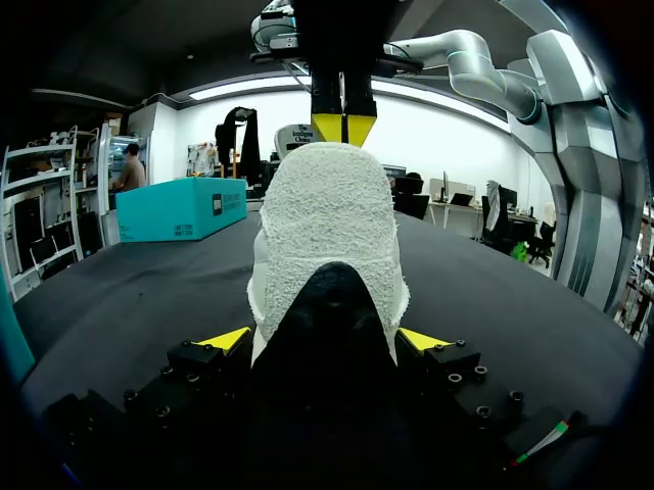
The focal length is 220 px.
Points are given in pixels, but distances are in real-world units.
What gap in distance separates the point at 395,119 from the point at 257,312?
3612mm

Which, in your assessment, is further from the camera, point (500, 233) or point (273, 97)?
point (273, 97)

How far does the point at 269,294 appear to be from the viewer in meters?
0.09

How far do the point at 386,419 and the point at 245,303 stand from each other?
0.15 meters

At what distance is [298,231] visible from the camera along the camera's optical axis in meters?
0.09

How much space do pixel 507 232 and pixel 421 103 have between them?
7.950 ft

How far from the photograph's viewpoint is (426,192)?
3.16 m

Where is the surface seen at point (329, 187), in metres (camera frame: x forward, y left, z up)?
(0.087, -0.002, 0.026)

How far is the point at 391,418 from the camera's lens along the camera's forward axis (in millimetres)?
76

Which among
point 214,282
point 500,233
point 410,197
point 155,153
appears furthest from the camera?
point 155,153

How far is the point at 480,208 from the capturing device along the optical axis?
2726 mm

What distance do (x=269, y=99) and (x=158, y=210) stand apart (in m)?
3.28

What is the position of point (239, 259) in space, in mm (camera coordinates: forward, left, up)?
(307, 129, -14)

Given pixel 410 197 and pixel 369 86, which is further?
pixel 410 197

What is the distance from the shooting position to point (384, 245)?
0.09 m

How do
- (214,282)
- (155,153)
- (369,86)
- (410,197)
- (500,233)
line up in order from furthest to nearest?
(155,153) > (500,233) > (410,197) > (214,282) > (369,86)

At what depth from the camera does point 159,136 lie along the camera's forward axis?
2356mm

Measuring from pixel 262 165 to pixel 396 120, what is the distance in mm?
2182

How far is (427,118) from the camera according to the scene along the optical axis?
279.3 centimetres

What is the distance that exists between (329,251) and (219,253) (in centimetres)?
30.3

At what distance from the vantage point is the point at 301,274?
84 mm

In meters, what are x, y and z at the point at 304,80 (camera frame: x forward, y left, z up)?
(2.309, 0.298, 2.371)

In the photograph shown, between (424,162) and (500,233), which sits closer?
(500,233)
